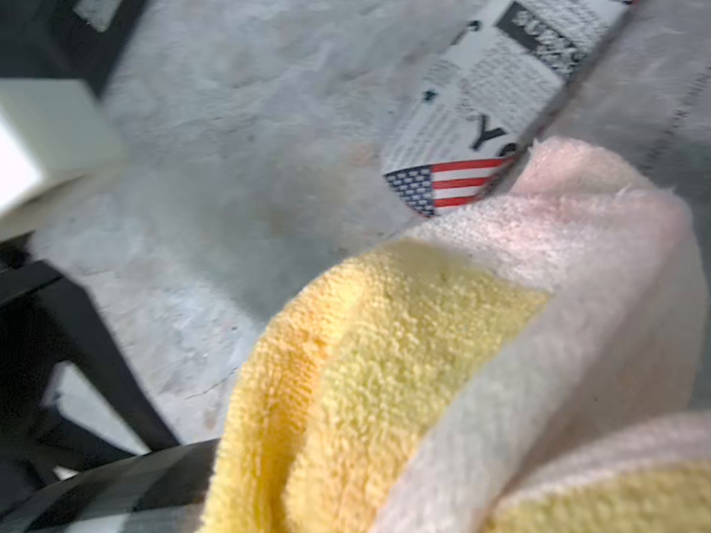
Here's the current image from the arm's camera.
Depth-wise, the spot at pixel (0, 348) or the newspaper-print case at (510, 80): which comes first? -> Pretty sure it's the spot at pixel (0, 348).
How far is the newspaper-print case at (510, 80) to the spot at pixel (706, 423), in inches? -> They're about 8.9 in apart.
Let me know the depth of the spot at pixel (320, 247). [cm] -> About 31.4 cm.
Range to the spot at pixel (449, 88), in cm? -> Its depth is about 26.8 cm.
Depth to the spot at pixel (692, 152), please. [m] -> I'd say 0.212 m.
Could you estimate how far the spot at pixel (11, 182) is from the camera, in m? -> The spot at pixel (11, 182) sits about 0.100 m away.
